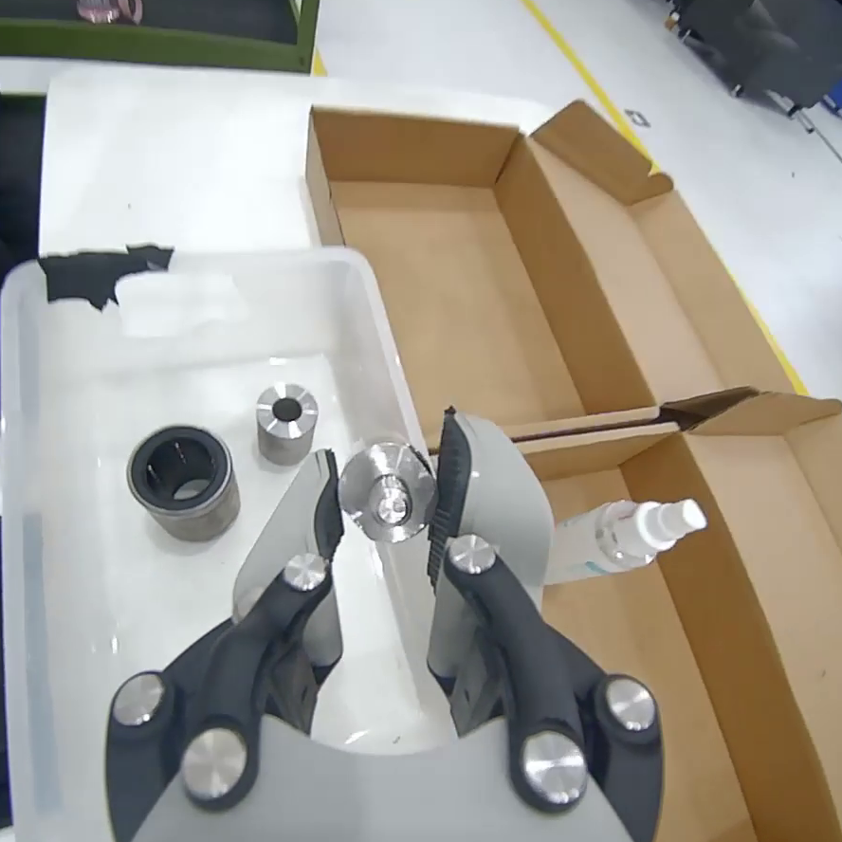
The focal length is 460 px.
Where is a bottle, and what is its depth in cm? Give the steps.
Pixel: (620, 535)
Edge pixels: (616, 502), (629, 569)
Apparent size = sqrt((629 - 616)**2 + (569 - 502)**2) = 68 px
Real size ~ 3.8 cm
Depth = focal length * real size / apparent size = 460 * 3.8 / 68 = 25.7 cm
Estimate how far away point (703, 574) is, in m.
0.326
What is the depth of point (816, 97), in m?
2.496
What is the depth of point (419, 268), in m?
0.416
